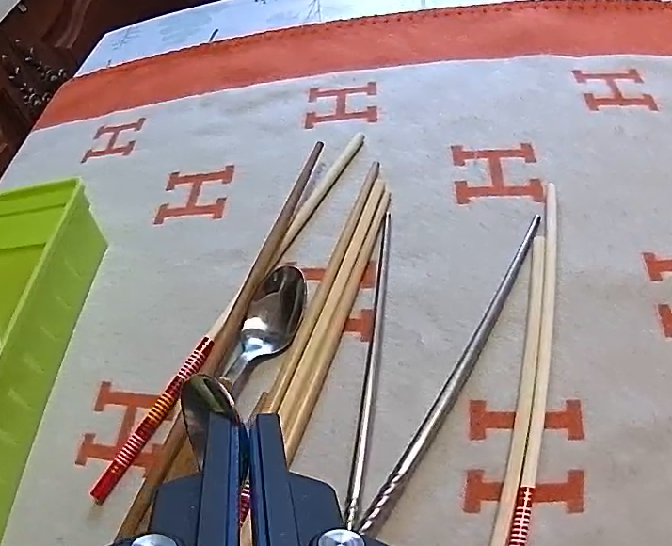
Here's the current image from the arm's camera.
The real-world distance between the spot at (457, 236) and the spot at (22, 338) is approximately 21.9 cm.
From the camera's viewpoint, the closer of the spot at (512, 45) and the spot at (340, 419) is the spot at (340, 419).
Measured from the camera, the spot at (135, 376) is 26.8 cm away.
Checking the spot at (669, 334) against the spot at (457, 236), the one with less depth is the spot at (669, 334).
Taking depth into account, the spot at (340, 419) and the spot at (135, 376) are 10.7 cm apart.
